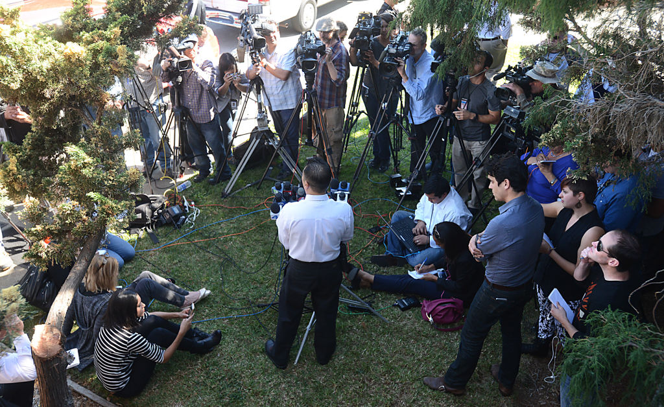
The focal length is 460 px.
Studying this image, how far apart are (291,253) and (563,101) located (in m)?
2.28

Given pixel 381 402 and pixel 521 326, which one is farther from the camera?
pixel 521 326

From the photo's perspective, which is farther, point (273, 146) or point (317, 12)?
point (317, 12)

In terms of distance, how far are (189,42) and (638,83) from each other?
5.05 meters

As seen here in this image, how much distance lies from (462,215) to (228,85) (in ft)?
11.8

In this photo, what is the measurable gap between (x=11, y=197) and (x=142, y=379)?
1.86 metres

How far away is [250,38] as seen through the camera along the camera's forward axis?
18.4 feet

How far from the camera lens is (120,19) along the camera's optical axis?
2941 millimetres

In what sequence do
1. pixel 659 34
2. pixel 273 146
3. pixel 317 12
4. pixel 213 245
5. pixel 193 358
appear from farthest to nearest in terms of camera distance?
pixel 317 12
pixel 273 146
pixel 213 245
pixel 193 358
pixel 659 34

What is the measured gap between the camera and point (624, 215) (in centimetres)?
361

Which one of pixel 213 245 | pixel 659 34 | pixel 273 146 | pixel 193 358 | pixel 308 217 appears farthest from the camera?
pixel 273 146

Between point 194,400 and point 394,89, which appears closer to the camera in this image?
point 194,400

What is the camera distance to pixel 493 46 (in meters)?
6.93

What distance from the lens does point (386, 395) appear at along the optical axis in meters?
3.68

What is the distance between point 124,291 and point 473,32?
12.7 ft

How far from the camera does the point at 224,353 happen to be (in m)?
4.11

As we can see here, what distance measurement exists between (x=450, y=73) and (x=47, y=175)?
390 centimetres

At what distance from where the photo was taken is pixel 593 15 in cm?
261

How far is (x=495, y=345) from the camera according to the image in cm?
407

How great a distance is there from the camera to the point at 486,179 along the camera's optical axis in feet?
17.8

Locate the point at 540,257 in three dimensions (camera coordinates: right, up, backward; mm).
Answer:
(1865, -484, -4090)

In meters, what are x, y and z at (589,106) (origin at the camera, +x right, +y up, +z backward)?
(1.48, 0.56, -2.62)

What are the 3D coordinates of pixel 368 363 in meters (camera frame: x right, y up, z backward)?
(0.32, -1.38, -3.96)
